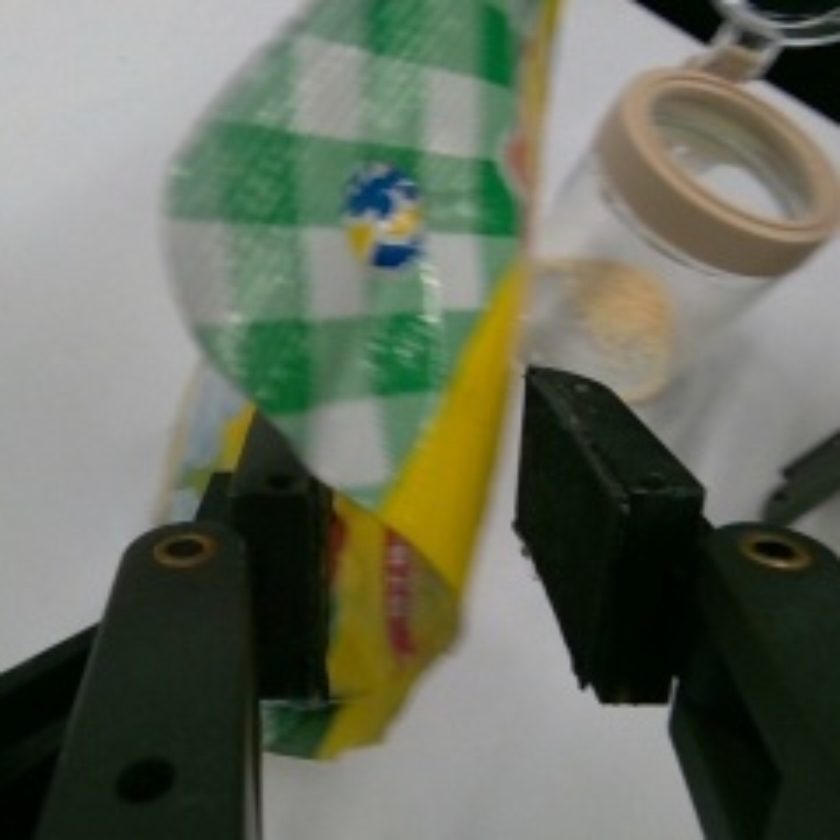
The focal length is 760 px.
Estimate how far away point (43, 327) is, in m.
0.252
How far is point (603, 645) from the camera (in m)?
0.081
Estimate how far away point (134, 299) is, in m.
0.267
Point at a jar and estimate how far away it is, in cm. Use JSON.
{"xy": [694, 208], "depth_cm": 21.9}
